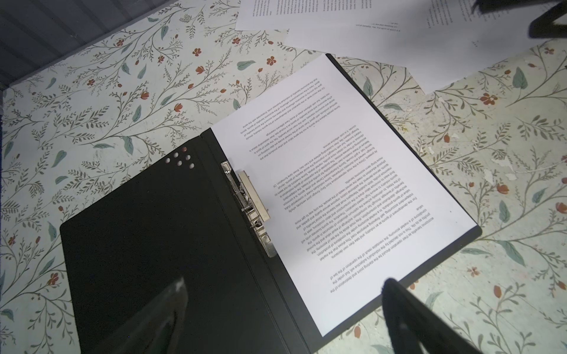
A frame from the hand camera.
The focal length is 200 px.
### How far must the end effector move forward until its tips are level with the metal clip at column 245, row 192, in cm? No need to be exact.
Roughly 18 cm

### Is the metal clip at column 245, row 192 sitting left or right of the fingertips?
Left

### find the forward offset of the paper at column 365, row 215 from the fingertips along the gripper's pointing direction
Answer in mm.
Roughly 139 mm

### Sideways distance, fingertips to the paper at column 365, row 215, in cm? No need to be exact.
Right: 10 cm

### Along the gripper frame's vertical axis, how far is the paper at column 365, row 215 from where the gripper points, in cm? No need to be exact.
Down: 6 cm

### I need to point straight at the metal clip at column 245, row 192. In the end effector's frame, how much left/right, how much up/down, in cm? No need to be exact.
Left: 5 cm and down: 5 cm

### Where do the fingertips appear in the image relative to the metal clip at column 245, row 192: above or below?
Below

